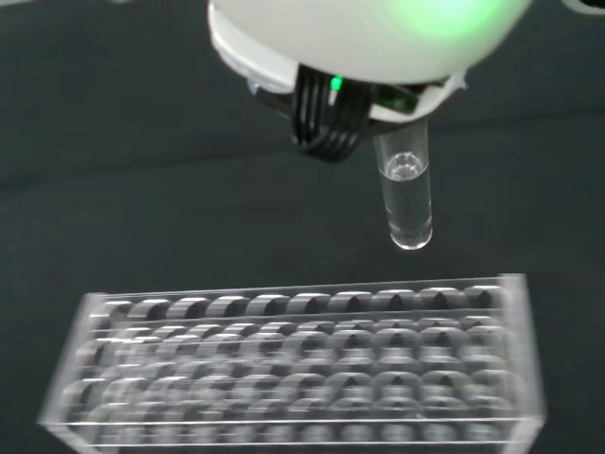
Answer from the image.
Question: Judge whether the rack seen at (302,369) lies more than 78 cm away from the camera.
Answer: Nope.

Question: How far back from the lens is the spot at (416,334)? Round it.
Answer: 38 cm.

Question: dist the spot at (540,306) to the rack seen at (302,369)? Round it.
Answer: 16 cm.

